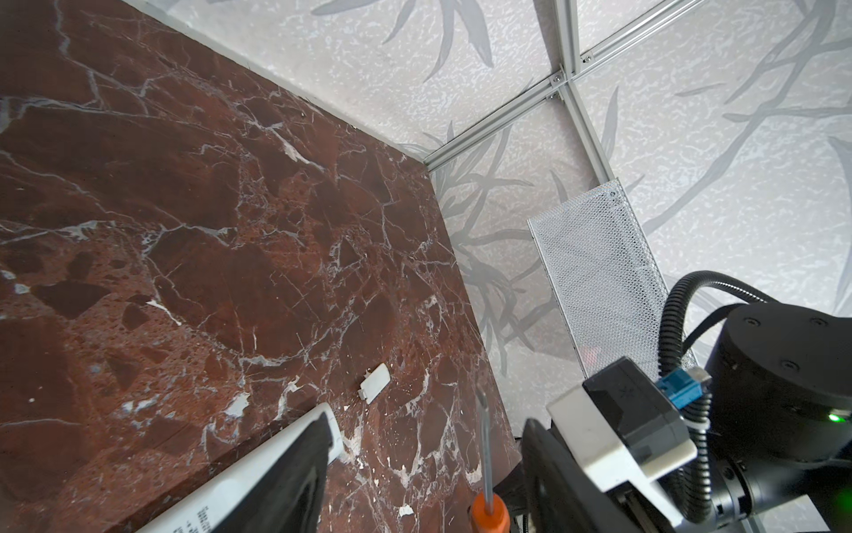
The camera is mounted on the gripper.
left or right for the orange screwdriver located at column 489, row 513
Right

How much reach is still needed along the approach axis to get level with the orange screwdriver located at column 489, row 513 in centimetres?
About 2.8 centimeters

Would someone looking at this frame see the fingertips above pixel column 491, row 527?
Yes

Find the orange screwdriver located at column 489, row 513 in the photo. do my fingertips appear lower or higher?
Higher

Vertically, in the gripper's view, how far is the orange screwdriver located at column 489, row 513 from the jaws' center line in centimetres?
Down: 9.9 centimeters

